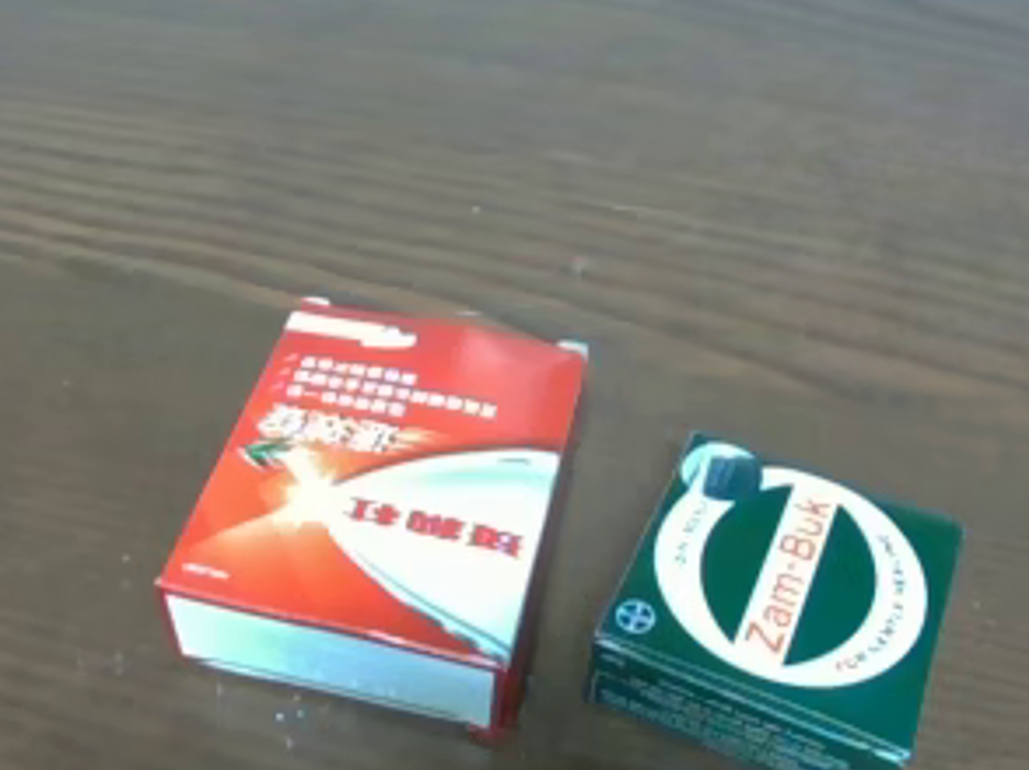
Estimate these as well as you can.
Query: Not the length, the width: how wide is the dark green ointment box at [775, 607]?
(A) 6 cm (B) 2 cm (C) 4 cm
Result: (A) 6 cm
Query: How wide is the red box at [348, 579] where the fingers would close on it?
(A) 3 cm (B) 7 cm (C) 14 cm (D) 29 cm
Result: (B) 7 cm
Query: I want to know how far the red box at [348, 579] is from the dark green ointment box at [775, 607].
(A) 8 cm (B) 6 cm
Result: (A) 8 cm
